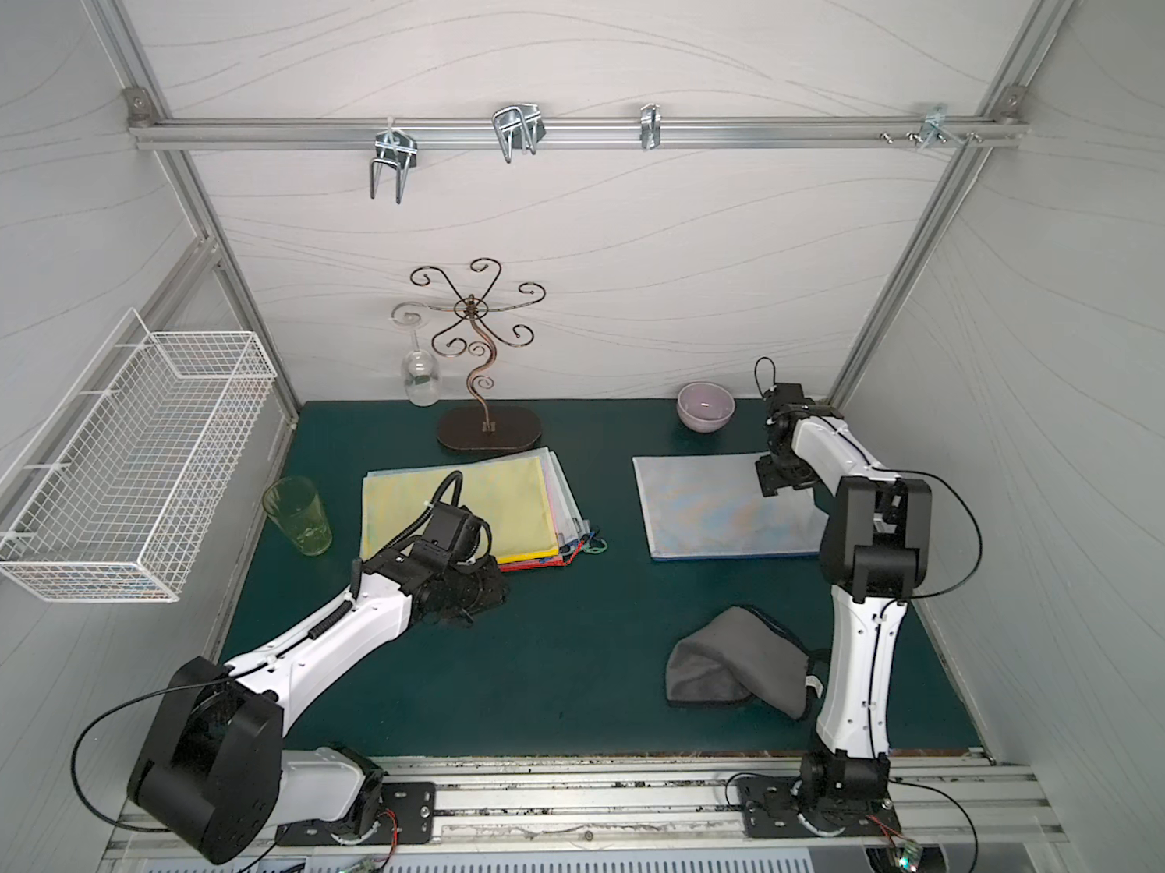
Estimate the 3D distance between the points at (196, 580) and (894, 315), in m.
1.201
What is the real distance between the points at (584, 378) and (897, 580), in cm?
72.2
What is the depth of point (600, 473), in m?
1.127
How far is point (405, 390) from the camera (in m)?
1.006
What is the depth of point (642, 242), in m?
0.980
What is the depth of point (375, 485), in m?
1.095
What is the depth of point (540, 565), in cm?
98.8
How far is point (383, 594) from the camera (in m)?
0.578
